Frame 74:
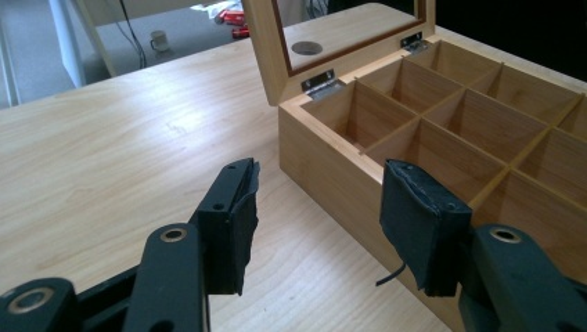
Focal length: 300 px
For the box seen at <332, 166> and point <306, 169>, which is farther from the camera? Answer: point <306, 169>
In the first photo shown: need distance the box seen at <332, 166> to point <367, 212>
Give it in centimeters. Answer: 4.0
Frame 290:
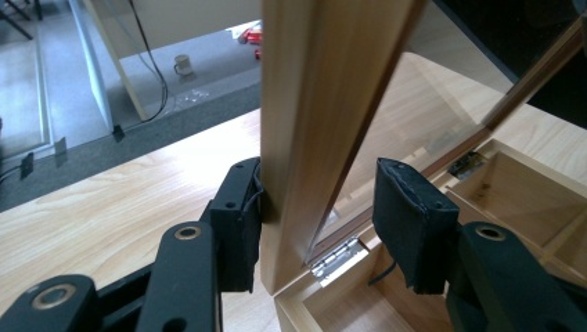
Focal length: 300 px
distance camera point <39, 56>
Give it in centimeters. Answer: 211.8
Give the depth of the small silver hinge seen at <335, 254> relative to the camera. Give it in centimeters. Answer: 19.1
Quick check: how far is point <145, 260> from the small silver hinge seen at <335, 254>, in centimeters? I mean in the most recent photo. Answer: 18.4
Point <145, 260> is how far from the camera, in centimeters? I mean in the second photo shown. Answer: 27.4
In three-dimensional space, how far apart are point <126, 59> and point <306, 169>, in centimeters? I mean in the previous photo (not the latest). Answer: 188.7
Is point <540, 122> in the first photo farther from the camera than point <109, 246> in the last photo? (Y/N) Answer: N.
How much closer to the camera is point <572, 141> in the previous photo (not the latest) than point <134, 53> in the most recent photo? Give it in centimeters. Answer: 110.4
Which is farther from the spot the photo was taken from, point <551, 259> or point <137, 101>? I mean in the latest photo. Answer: point <137, 101>
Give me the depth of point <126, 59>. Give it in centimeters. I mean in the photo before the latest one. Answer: 173.9
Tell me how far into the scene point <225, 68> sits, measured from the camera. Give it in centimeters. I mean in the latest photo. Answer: 189.3
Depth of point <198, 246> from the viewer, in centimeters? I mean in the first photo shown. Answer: 6.5
